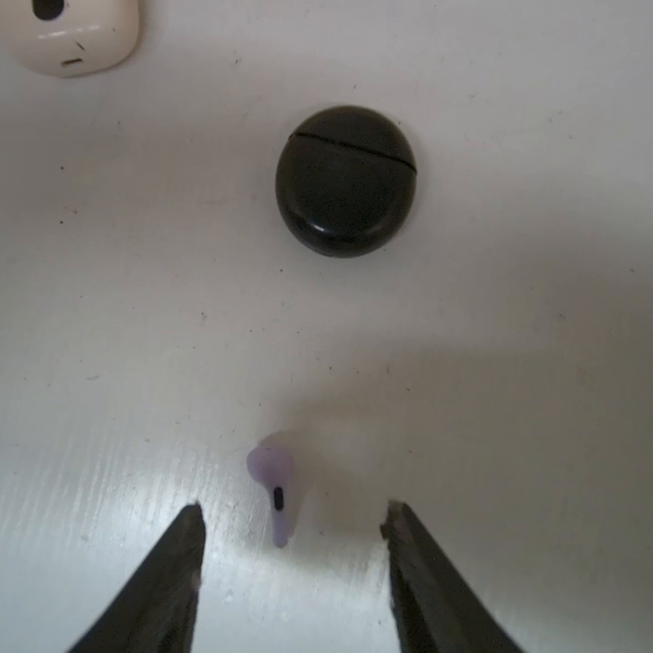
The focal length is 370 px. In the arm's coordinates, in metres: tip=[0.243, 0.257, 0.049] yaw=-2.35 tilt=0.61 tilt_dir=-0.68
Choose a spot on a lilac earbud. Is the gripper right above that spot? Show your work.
Lilac earbud: pixel (272, 466)
Where the gripper would land: (297, 479)
Offset right in the picture ≈ -0.008 m
Offset up in the picture ≈ 0.004 m
Picture right, in the arm's axes = (cos(yaw), sin(yaw)) = (cos(-2.35), sin(-2.35)) = (-0.703, -0.711)
Picture up, in the arm's axes = (-sin(yaw), cos(yaw)) = (0.711, -0.703)
Move = offset right × picture right + offset up × picture up = -0.008 × (-0.703, -0.711) + 0.004 × (0.711, -0.703) = (0.008, 0.003) m
New position = tip + move = (0.243, 0.257) + (0.008, 0.003) = (0.251, 0.260) m
Length of the move = √(0.008² + 0.003²) = 0.009 m
Lined up (within 0.02 m)? 0.009 < 0.02, so yes
